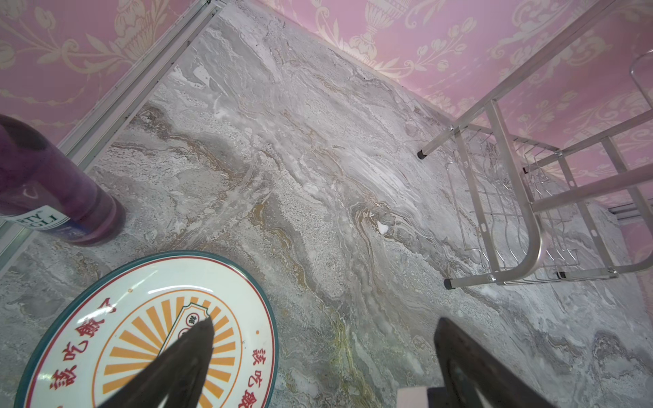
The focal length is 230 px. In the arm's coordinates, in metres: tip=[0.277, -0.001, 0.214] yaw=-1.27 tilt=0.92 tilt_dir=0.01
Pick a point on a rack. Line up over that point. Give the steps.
Rack: pixel (520, 203)
Going straight down, the gripper lands at: (264, 315)
Offset right in the picture ≈ 0.282 m
Offset up in the picture ≈ 0.113 m
Picture right, in the arm's axes = (cos(yaw), sin(yaw)) = (cos(-1.27), sin(-1.27)) = (0.296, -0.955)
Picture up, in the arm's axes = (-sin(yaw), cos(yaw)) = (0.955, 0.296)
Move = offset right * picture right + offset up * picture up = 0.282 * (0.296, -0.955) + 0.113 * (0.955, 0.296) = (0.191, -0.236) m
New position = tip + move = (0.277, -0.001) + (0.191, -0.236) = (0.468, -0.237) m
Length of the move = sqrt(0.191^2 + (-0.236)^2) = 0.304 m
Lined up before moving (within 0.02 m)? 0.304 >= 0.02, so no
